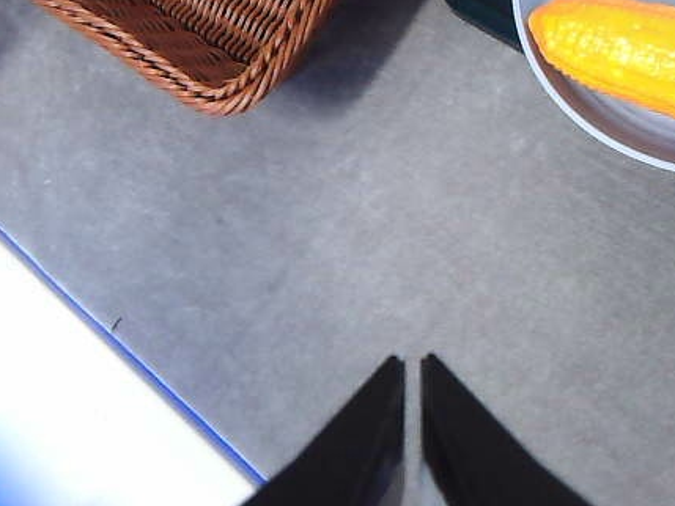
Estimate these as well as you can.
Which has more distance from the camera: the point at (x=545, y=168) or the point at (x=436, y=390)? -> The point at (x=545, y=168) is deeper.
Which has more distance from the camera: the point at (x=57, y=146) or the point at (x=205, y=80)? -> The point at (x=57, y=146) is deeper.
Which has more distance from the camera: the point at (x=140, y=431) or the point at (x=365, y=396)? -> The point at (x=140, y=431) is deeper.
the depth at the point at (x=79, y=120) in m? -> Roughly 0.463 m.
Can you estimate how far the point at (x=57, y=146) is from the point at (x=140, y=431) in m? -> I get 0.188 m.
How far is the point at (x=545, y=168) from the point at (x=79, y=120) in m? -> The distance is about 0.295 m.
